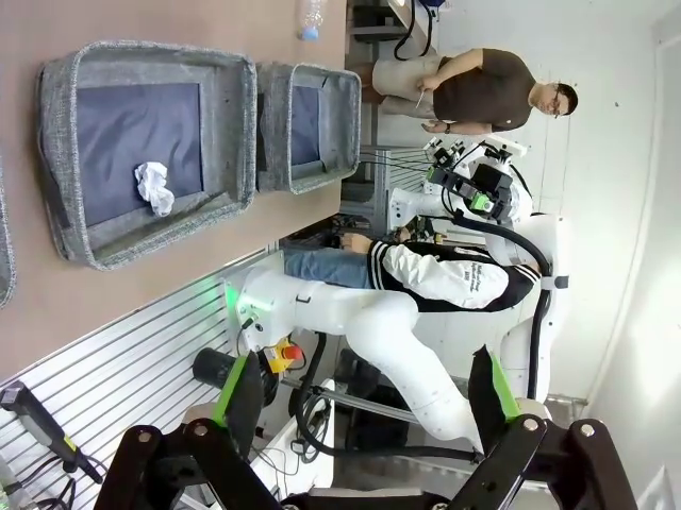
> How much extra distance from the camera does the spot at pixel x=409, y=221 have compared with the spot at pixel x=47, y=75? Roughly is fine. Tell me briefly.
Looks like 67 inches.
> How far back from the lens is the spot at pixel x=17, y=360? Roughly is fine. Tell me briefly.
12 inches from the camera.
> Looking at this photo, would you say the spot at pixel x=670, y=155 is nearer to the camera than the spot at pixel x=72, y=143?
no
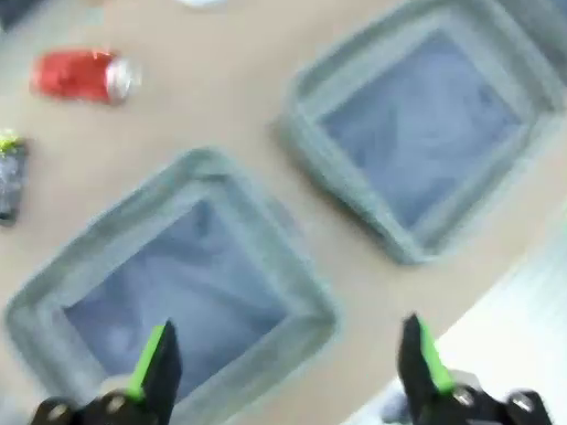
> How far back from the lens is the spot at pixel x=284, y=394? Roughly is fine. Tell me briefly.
16 inches from the camera.
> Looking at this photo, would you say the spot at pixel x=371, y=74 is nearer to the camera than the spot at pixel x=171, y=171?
no
